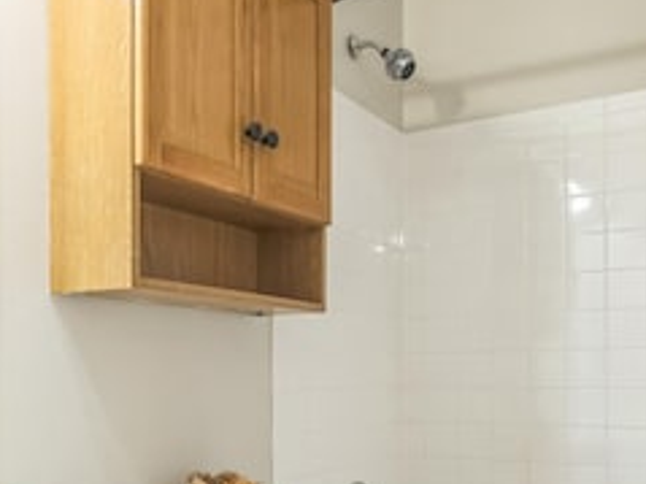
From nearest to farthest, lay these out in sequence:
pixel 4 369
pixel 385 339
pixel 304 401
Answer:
pixel 4 369 < pixel 304 401 < pixel 385 339

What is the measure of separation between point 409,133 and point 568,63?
0.54m

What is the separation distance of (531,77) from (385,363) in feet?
3.27

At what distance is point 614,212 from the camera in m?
2.32

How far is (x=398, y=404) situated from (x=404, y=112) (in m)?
0.99

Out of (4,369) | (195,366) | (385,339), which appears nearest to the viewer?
(4,369)

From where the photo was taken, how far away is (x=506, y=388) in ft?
7.86

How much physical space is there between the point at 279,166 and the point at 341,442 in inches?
37.4

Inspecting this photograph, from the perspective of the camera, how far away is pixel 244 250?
184cm

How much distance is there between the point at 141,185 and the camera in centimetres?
143

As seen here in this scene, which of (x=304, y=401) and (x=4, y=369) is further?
(x=304, y=401)

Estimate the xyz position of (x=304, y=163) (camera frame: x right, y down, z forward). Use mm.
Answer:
(-44, -158, 1728)

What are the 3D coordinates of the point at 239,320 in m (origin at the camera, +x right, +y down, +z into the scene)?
(-0.20, 0.20, 1.84)

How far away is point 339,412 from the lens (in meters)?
2.22

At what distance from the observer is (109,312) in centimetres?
148

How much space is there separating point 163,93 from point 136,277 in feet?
1.04

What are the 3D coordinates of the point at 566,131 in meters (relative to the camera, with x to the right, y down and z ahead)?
(0.73, -0.31, 2.44)

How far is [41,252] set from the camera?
1.36 m

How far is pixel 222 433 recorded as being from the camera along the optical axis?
68.7 inches

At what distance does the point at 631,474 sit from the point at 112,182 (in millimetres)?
1691

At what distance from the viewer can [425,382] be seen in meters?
2.53

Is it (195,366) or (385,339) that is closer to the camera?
(195,366)
